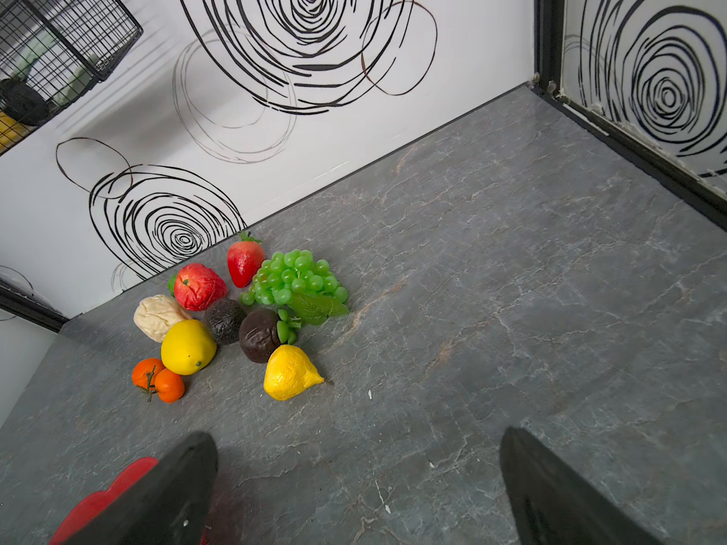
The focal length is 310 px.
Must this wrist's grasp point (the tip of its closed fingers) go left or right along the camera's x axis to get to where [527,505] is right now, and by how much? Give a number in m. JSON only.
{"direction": "right", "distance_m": 0.047}

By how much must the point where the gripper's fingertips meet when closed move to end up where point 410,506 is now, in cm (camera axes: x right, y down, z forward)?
(4.0, 12.5, 15.2)

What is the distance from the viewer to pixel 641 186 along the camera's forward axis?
31.7 centimetres

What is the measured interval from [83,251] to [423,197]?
75.5cm

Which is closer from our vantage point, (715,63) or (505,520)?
(505,520)

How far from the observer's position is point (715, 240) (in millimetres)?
264

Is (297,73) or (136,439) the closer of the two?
(136,439)

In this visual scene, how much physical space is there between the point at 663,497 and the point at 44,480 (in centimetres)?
72.4

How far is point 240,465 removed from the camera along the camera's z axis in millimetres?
326

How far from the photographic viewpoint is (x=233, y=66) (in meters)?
0.473

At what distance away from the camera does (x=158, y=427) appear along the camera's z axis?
0.411m

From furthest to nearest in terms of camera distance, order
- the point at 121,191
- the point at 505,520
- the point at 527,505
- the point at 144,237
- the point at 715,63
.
the point at 144,237
the point at 121,191
the point at 715,63
the point at 505,520
the point at 527,505

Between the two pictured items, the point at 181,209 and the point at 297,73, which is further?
the point at 181,209

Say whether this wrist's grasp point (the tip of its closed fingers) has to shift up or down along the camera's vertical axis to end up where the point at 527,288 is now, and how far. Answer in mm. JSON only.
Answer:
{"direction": "up", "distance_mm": 35}

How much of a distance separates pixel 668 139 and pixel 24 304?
1243 millimetres

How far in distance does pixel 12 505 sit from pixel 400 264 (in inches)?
26.03

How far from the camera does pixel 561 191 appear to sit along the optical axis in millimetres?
355

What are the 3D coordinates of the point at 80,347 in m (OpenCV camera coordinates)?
(-0.600, 0.148, 0.634)

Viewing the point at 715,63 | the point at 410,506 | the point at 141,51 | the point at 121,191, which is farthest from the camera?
the point at 121,191

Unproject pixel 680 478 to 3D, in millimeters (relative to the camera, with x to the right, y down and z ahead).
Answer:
(200, 121, 198)

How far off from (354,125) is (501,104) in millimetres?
247

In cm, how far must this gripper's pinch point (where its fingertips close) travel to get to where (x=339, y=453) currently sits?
22.8

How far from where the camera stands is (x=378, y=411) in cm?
29.9

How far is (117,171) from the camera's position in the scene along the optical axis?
56.5 cm

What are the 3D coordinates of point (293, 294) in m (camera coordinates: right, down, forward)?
(-0.077, 0.023, 0.335)

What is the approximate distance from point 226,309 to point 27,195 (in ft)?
1.738

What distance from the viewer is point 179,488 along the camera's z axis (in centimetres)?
7.5
